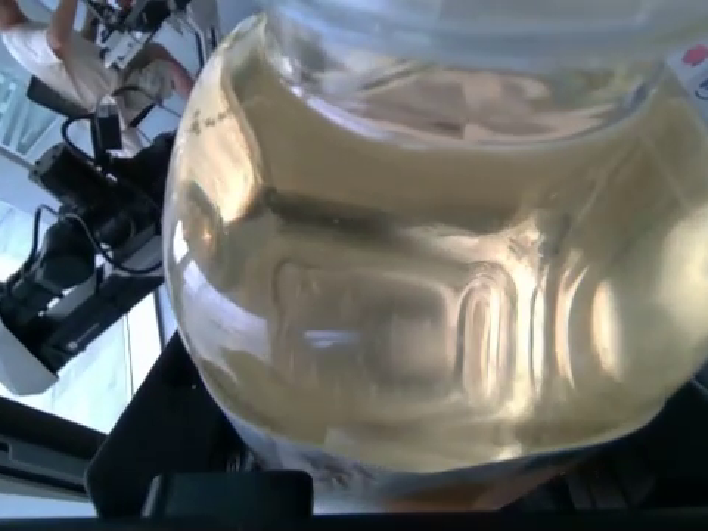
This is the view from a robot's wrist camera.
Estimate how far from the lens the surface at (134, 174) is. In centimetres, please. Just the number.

58.8

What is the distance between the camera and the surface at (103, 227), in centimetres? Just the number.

59.2

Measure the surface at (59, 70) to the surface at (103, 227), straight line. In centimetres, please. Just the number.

351.0

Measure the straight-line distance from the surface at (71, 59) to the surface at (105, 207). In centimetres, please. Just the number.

341.9

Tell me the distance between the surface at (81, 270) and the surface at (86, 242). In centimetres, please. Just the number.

4.2

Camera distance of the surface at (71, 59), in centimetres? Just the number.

326.7

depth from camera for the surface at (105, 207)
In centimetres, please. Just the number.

58.3

